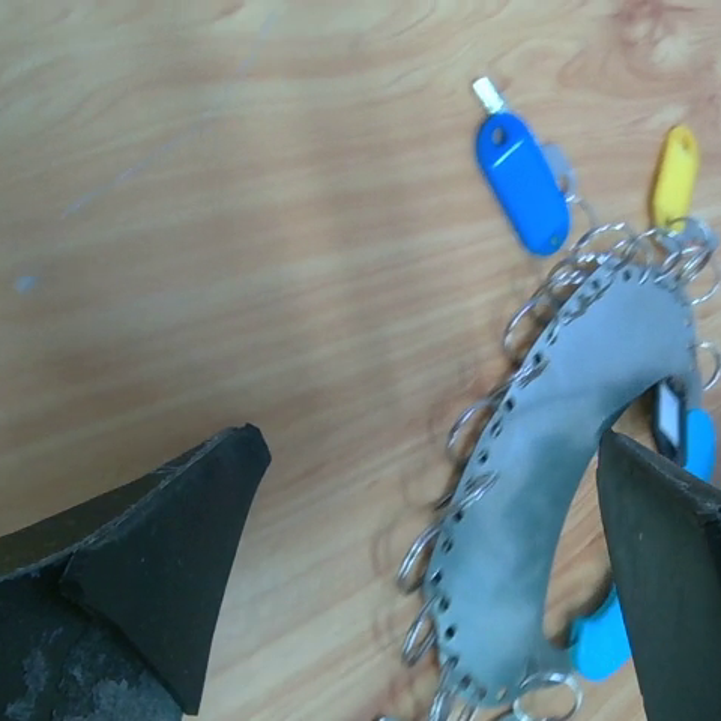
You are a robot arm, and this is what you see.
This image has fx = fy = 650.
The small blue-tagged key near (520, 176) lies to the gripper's right.
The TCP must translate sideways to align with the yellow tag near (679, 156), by 103mm to the right.
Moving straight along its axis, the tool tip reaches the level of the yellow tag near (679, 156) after 151mm.
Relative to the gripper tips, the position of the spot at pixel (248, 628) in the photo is lower.
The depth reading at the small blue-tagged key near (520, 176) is 205mm.
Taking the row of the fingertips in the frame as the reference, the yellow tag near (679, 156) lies above it.
